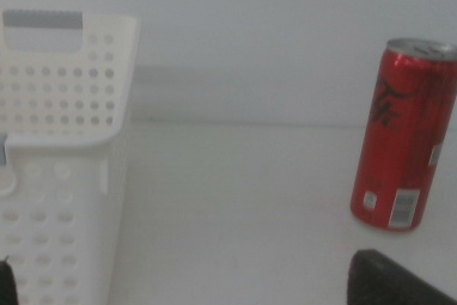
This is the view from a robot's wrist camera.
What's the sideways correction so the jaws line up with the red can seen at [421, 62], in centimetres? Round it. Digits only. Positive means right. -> 17
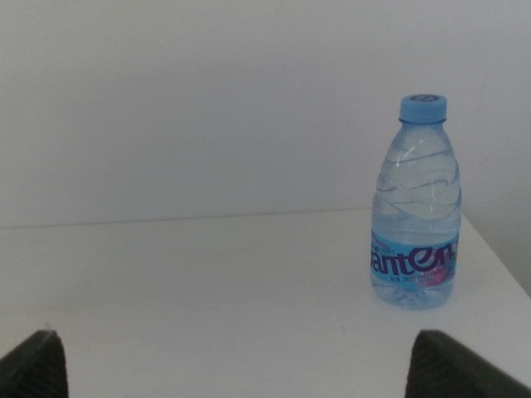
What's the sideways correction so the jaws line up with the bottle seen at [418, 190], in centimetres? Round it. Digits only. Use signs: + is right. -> 15
